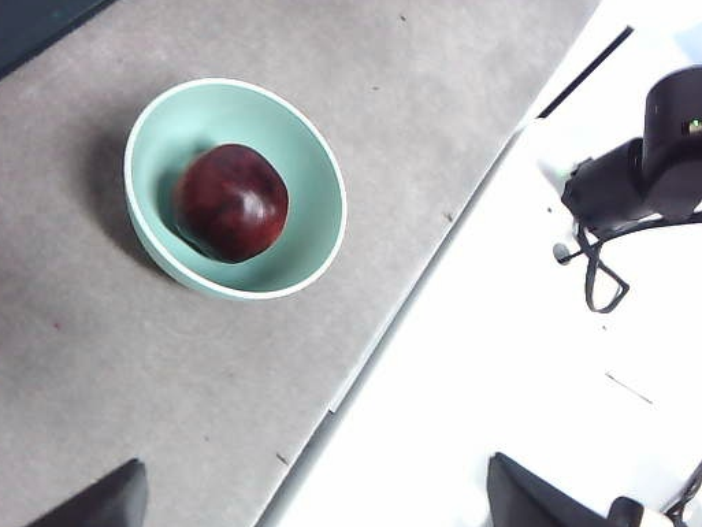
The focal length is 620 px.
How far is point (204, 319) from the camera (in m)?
0.355
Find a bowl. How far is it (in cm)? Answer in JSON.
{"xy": [318, 256], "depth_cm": 34.4}
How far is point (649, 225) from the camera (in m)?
0.467
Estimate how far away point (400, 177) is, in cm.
44.4
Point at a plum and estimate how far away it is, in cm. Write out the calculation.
Position in the image: (230, 201)
Endpoints: (194, 162), (271, 246)
Size in pixels = √((271 - 194)² + (246 - 162)²) = 114 px
Actual size ≈ 5.8 cm
Distance = focal length × actual size / size in pixels = 620 × 5.8 / 114 = 31.5 cm
